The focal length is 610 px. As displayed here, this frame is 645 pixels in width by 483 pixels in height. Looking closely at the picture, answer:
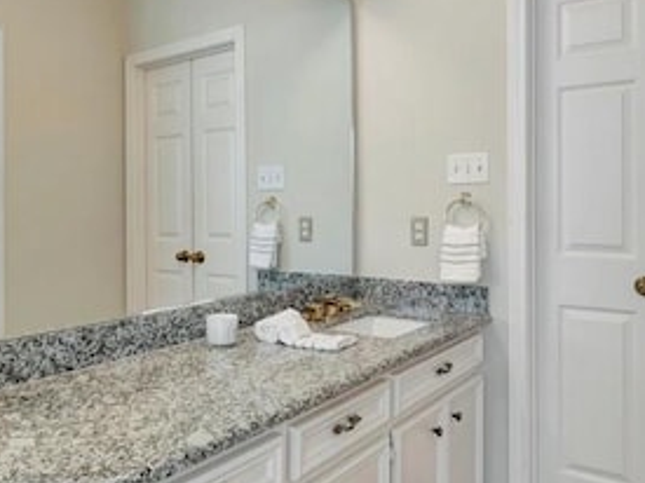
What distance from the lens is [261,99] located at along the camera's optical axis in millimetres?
2047

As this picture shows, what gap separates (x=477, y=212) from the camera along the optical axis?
7.46 feet

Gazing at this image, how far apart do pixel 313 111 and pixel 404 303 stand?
0.83 m

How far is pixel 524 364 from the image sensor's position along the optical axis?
224 centimetres

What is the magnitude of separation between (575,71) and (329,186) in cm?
95

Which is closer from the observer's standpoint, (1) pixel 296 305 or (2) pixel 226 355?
(2) pixel 226 355

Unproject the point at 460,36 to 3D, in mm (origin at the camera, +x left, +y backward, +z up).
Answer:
(-498, -2266, 767)

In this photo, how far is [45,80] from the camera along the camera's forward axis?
54.7 inches

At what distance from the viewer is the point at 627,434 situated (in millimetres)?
2170

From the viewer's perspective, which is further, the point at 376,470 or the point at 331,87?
the point at 331,87

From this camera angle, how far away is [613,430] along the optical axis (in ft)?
7.19

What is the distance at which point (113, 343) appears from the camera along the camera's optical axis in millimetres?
1542

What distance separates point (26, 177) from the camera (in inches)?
53.7

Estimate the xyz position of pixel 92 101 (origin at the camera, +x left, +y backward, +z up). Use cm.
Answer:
(60, -150, 36)

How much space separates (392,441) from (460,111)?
122cm

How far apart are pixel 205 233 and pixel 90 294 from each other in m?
0.45

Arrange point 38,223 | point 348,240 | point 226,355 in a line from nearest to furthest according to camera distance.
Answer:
point 38,223 → point 226,355 → point 348,240

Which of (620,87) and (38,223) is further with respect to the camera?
(620,87)

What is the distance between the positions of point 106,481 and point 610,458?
6.14 feet

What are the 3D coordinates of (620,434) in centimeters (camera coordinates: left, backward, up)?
(-97, -218, -63)

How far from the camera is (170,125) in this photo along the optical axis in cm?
172

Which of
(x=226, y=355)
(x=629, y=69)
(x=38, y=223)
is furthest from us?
(x=629, y=69)

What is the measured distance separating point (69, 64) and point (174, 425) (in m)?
0.92
